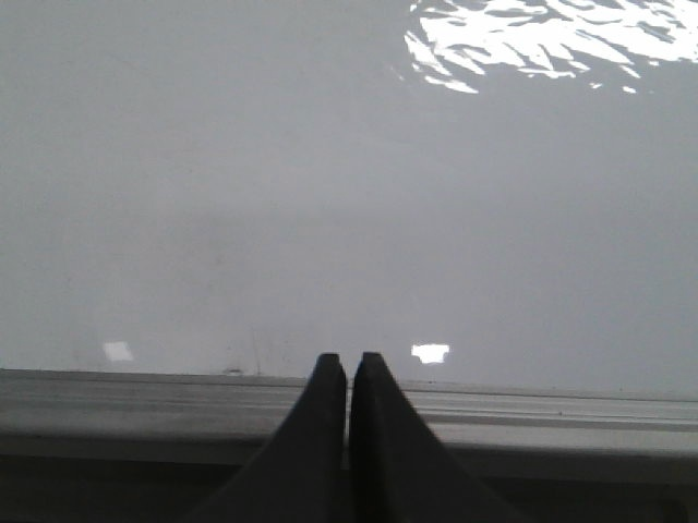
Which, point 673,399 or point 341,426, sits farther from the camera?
point 673,399

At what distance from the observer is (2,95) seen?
187 mm

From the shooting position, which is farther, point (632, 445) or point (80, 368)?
point (80, 368)

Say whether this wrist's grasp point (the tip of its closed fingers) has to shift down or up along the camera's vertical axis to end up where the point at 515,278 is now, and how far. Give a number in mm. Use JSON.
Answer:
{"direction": "up", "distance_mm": 21}

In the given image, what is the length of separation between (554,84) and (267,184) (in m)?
0.098

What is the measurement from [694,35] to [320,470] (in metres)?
0.184

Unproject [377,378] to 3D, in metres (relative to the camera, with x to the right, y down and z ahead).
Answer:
(0.005, 0.026, 0.099)

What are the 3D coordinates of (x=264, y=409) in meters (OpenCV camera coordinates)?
(-0.025, 0.050, 0.158)

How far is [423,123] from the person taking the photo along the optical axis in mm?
175

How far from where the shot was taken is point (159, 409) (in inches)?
6.14

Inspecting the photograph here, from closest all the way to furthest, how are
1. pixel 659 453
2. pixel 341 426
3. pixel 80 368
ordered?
1. pixel 341 426
2. pixel 659 453
3. pixel 80 368

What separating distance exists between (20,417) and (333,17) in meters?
0.155

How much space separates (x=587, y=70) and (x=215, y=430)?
0.160 metres

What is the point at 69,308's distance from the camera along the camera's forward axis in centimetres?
17.8

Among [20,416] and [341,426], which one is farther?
[20,416]

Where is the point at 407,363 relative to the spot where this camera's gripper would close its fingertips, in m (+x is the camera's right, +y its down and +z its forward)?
(0.019, 0.006, 0.053)

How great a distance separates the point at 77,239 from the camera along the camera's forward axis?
18.0cm

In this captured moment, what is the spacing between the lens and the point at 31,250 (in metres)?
0.180

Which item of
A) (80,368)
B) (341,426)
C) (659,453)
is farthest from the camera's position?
(80,368)

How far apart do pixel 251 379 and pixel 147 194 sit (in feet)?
0.230

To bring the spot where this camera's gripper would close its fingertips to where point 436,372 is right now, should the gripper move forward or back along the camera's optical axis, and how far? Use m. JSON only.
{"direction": "forward", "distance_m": 0.051}

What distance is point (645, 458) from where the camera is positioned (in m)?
0.152

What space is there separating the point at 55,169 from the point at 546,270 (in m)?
0.165

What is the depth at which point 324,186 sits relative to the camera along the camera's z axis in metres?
0.176

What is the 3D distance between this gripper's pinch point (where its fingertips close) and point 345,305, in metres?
0.057

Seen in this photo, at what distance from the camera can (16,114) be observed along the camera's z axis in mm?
185

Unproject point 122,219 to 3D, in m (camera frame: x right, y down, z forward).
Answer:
(-0.075, -0.007, 0.179)
